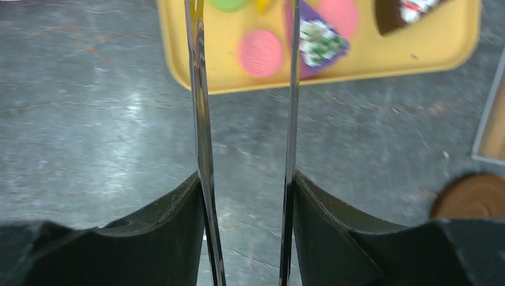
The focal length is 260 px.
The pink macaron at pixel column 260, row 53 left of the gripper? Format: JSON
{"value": false}
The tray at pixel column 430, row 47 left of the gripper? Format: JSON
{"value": false}
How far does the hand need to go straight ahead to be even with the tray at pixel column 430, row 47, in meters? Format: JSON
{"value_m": 0.16}
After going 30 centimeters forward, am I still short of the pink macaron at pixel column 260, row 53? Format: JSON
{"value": false}
